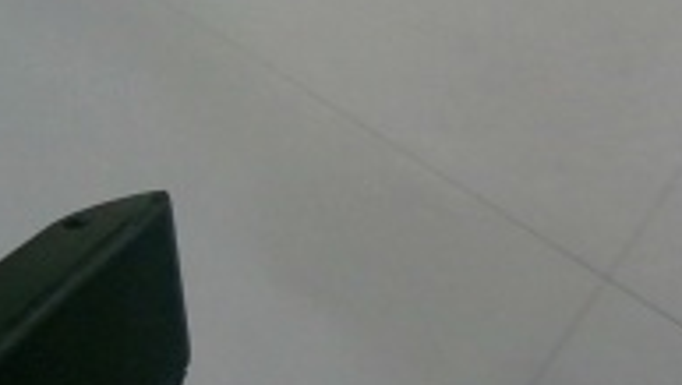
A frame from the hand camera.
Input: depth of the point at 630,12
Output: 200 mm
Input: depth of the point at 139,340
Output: 85 mm
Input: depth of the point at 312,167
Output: 206 mm
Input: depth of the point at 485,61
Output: 206 mm
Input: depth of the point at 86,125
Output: 232 mm
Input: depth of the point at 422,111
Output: 204 mm
